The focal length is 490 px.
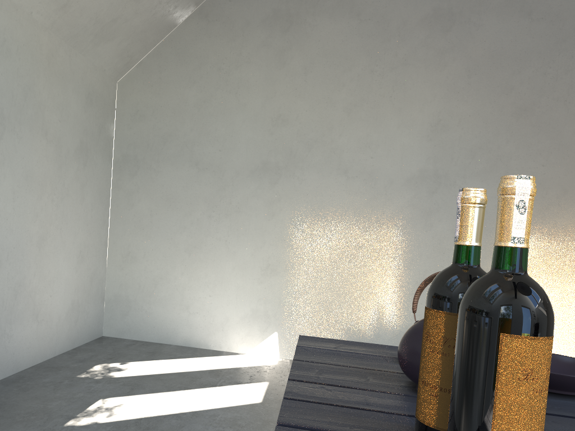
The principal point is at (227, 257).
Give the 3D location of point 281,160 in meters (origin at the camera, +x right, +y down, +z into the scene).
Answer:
(0.48, -0.84, 4.25)

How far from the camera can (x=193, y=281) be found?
4.43m

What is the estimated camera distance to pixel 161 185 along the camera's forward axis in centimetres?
446

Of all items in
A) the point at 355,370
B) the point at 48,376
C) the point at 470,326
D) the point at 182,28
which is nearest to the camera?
the point at 470,326

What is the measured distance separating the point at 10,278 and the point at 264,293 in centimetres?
208

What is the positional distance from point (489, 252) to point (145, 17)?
11.0 feet

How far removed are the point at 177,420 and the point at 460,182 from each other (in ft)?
9.62

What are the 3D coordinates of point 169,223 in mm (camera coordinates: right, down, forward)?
(-514, -312, 4460)

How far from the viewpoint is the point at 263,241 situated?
4.30m

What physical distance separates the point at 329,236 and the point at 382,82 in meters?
1.35

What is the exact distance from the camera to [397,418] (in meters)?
0.76

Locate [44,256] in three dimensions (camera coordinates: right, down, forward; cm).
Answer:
(-132, 0, 355)

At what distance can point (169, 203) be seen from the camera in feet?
14.6

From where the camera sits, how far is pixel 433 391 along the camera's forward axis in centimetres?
64

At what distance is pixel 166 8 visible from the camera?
4.06 metres

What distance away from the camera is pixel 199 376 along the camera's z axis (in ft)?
11.8

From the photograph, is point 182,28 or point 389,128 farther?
point 182,28

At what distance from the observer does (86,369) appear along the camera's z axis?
11.6 feet

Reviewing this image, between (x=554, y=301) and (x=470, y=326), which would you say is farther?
(x=554, y=301)

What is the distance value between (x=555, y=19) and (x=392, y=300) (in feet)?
8.25

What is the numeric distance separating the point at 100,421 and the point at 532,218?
3.55 metres

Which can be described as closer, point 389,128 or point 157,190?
point 389,128

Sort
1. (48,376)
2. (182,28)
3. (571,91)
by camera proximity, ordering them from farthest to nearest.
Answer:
(182,28)
(571,91)
(48,376)
